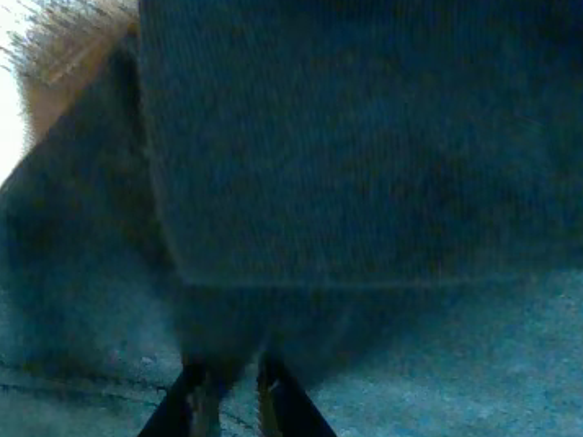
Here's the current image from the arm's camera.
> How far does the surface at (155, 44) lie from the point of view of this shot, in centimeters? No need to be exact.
The depth is 6cm.
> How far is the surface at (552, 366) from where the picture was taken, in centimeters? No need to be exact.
The depth is 10cm.
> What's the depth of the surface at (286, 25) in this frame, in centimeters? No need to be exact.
Roughly 6cm.
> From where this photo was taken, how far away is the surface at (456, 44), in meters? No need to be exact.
Roughly 0.07m from the viewpoint.
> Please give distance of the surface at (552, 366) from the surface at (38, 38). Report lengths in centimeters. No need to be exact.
Close to 10cm.
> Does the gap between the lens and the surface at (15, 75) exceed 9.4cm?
Nope
